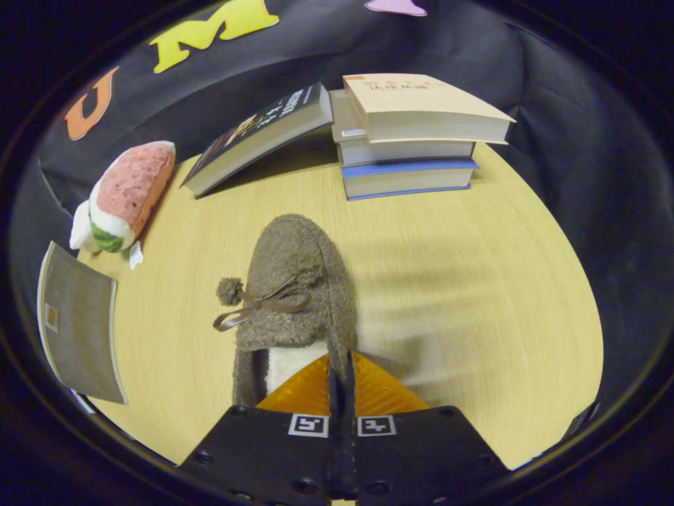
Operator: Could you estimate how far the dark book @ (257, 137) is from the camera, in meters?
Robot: 0.236 m
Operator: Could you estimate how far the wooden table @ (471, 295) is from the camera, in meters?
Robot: 0.170 m
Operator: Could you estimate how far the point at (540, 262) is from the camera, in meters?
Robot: 0.172 m
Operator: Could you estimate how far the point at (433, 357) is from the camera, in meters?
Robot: 0.148 m
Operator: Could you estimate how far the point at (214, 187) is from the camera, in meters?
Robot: 0.325 m
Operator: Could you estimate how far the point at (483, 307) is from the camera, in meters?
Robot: 0.162 m
